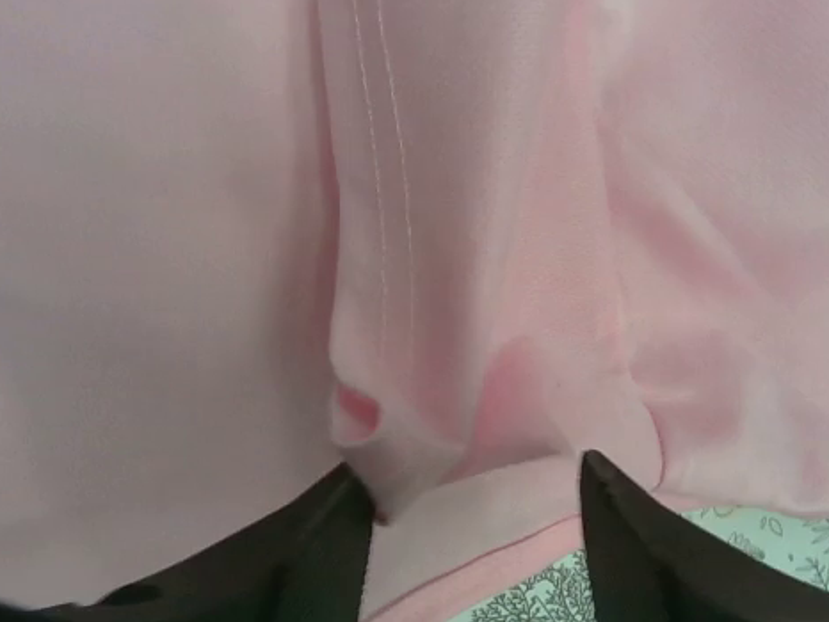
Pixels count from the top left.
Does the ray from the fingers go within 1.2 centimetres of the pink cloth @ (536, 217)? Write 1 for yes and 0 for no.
0
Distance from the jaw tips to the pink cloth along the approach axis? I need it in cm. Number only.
6.1
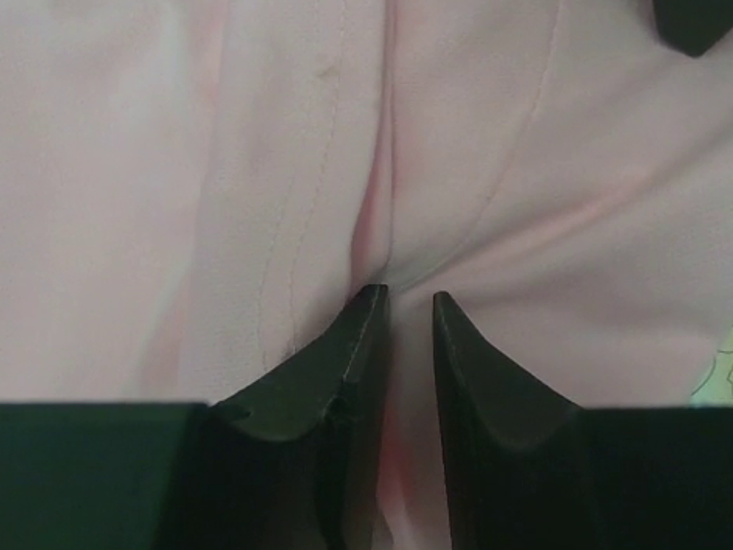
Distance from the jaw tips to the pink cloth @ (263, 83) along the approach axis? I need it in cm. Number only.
4.2
